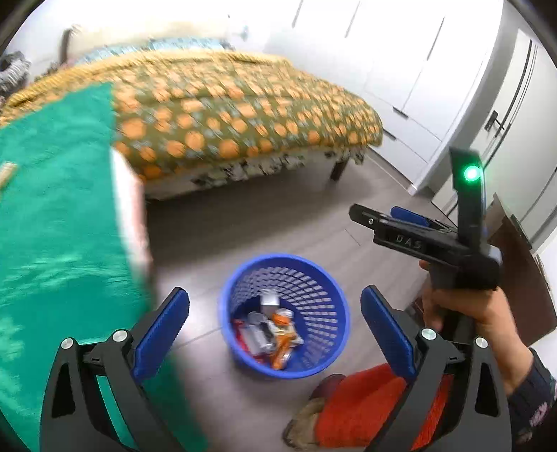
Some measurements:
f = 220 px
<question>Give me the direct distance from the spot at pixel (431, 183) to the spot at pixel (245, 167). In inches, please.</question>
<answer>Around 67.7 in.</answer>
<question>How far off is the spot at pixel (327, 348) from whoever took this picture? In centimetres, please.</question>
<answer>Around 38.9 cm.</answer>
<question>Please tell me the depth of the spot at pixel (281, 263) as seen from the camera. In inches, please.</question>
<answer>Around 18.3 in.</answer>
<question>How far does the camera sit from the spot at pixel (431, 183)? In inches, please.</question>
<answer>Around 61.8 in.</answer>
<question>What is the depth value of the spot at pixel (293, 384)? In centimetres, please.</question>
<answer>Around 48.9 cm.</answer>
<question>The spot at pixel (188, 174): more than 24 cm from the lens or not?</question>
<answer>Yes.</answer>
